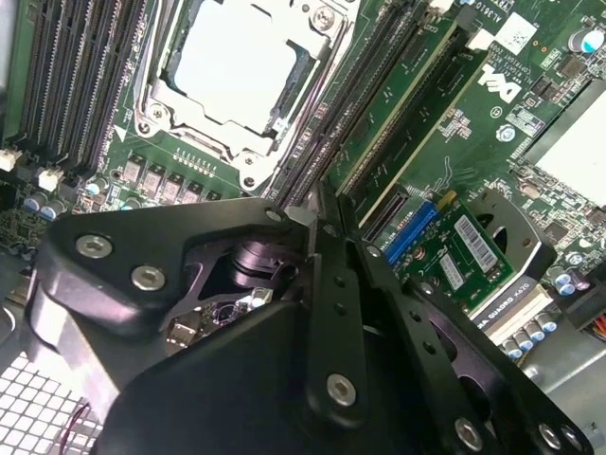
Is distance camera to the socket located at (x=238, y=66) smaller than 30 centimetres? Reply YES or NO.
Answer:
YES.
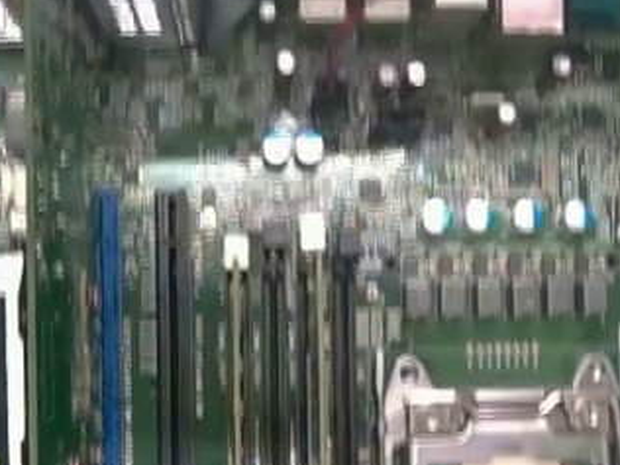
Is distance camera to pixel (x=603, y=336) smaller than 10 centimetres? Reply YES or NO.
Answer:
NO.
